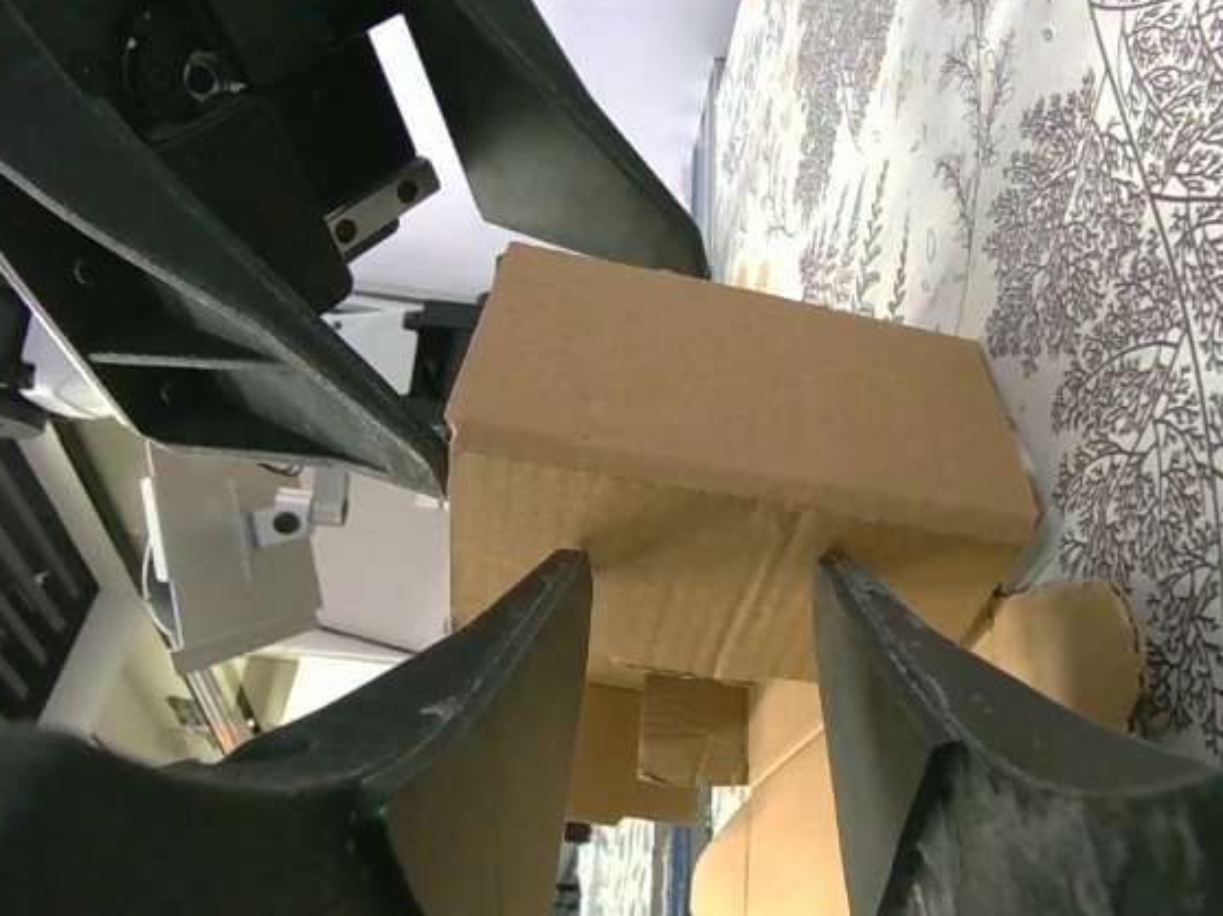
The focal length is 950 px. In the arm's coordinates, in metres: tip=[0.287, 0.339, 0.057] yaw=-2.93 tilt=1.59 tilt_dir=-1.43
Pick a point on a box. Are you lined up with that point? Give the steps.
Box: at (712, 431)
Spot straight below the gripper: (700, 569)
Offset right in the picture ≈ 0.018 m
Offset up in the picture ≈ 0.012 m
Picture right, in the arm's axes = (cos(yaw), sin(yaw)) = (cos(-2.93), sin(-2.93)) = (-0.978, -0.210)
Picture up, in the arm's axes = (-sin(yaw), cos(yaw)) = (0.210, -0.978)
Move = offset right × picture right + offset up × picture up = 0.018 × (-0.978, -0.210) + 0.012 × (0.210, -0.978) = (-0.015, -0.016) m
New position = tip + move = (0.287, 0.339) + (-0.015, -0.016) = (0.272, 0.323) m
Length of the move = √((-0.015)² + (-0.016)²) = 0.022 m
Lined up (within 0.02 m)? 0.022 ≥ 0.02, so no
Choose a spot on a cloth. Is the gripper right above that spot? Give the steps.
Cloth: at (1204, 154)
Spot straight below the gripper: (700, 569)
Offset right in the picture ≈ 0.072 m
Offset up in the picture ≈ 0.021 m
Picture right, in the arm's axes = (cos(yaw), sin(yaw)) = (cos(-2.93), sin(-2.93)) = (-0.978, -0.210)
Picture up, in the arm's axes = (-sin(yaw), cos(yaw)) = (0.210, -0.978)
Move = offset right × picture right + offset up × picture up = 0.072 × (-0.978, -0.210) + 0.021 × (0.210, -0.978) = (-0.066, -0.036) m
New position = tip + move = (0.287, 0.339) + (-0.066, -0.036) = (0.221, 0.303) m
Length of the move = √((-0.066)² + (-0.036)²) = 0.075 m
Lined up (within 0.02 m)? 0.075 ≥ 0.02, so no
